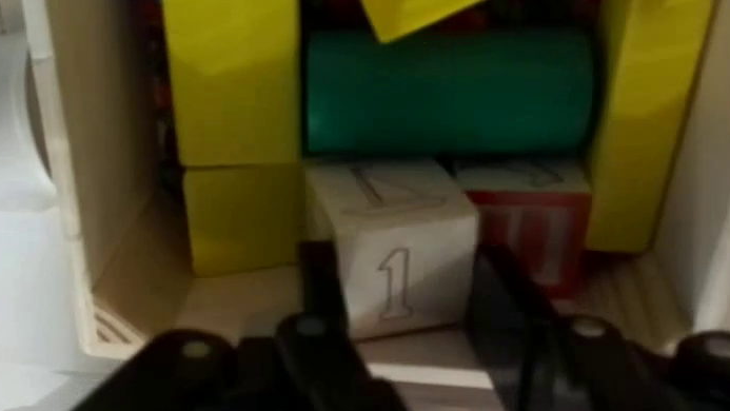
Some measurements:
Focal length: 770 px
**Question:** Find a white cube and give the pixel.
**Answer:** [408, 261]

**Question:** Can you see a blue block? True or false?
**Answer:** false

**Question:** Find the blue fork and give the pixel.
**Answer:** can't see any blue fork

**Question:** How much distance lies between the red-and-white cube at [539, 231] and the surface at [203, 258], point to point? Say it as you would aloud.
**Answer:** eight centimetres

**Question:** Give the pixel coordinates of a green cylinder.
**Answer:** [450, 93]

